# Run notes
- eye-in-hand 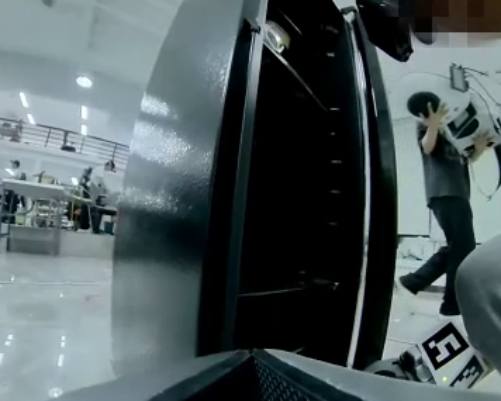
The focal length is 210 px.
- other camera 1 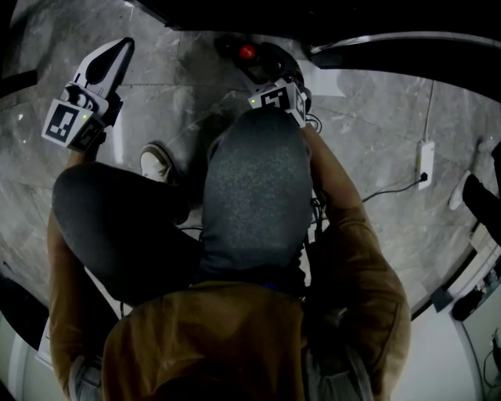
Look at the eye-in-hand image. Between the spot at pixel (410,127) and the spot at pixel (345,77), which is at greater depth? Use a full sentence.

Of the spot at pixel (410,127) and the spot at pixel (345,77), the more distant from the viewpoint is the spot at pixel (410,127).

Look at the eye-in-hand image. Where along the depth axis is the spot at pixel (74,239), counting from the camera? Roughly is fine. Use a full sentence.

In camera coordinates, the spot at pixel (74,239) has a depth of 217 cm.

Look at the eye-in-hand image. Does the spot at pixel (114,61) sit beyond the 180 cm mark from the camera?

Yes

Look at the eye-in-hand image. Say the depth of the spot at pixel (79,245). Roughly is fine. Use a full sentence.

The distance between the lens and the spot at pixel (79,245) is 220 cm.

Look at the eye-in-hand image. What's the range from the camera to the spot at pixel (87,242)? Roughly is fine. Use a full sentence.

The depth of the spot at pixel (87,242) is 228 cm.

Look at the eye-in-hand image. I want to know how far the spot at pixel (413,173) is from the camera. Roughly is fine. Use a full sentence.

Seen from the camera, the spot at pixel (413,173) lies at a depth of 283 cm.

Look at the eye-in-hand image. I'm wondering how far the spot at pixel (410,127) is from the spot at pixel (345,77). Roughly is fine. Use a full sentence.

The spot at pixel (345,77) and the spot at pixel (410,127) sit about 351 cm from each other.

